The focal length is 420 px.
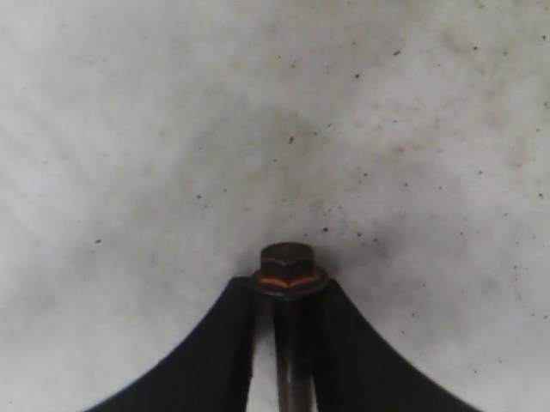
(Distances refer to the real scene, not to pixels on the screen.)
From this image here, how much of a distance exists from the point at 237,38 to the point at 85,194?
0.059 meters

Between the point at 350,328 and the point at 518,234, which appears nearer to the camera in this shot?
the point at 350,328

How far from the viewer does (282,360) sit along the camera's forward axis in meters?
0.111

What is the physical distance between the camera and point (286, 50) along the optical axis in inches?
4.41

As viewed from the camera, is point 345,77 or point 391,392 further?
point 345,77

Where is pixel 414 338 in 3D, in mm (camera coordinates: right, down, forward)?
(40, 44, 124)

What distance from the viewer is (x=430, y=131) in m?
0.115

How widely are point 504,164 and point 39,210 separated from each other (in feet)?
0.420

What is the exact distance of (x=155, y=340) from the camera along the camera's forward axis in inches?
4.88

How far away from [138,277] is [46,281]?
2.6cm

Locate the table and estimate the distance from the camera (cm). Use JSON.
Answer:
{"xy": [173, 129], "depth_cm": 11.5}

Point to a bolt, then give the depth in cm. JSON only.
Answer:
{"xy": [288, 267], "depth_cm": 10.4}

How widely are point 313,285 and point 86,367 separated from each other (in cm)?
7.3

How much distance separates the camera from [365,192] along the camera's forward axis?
0.386ft

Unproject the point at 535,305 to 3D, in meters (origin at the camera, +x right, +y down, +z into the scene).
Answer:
(0.074, 0.034, 0.123)

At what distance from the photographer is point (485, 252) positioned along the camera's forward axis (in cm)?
12.0

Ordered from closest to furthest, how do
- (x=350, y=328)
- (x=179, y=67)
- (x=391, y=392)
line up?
(x=391, y=392) → (x=350, y=328) → (x=179, y=67)

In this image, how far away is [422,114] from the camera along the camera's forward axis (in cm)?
11.5

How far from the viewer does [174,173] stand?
117 mm
